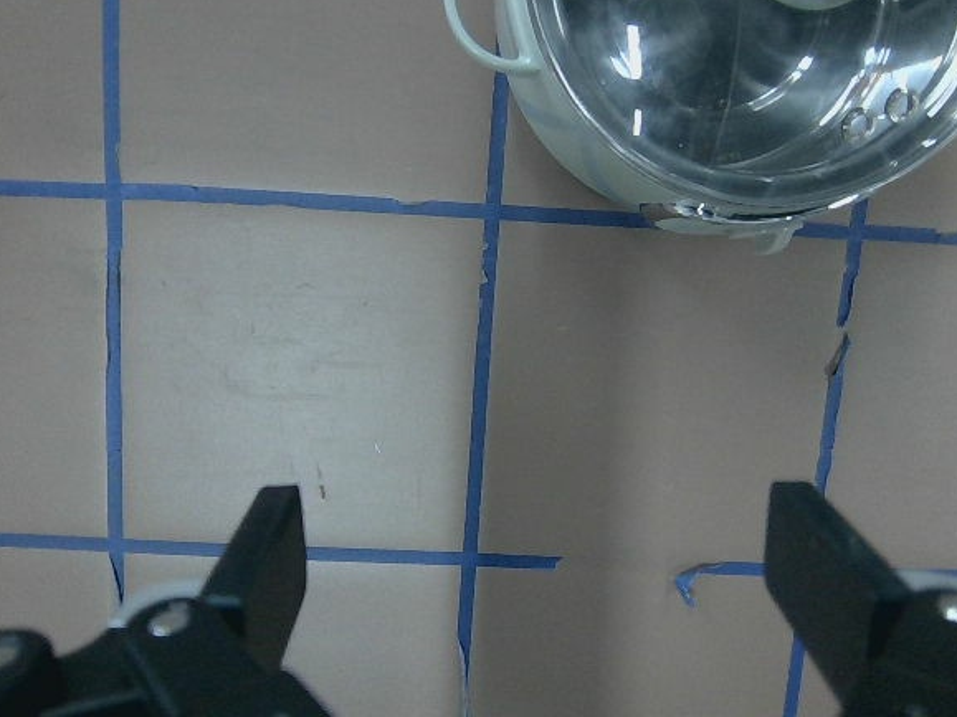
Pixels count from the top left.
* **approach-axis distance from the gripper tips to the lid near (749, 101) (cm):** 31
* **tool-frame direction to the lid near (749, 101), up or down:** up
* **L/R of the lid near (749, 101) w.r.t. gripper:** right
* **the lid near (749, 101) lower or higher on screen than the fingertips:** higher
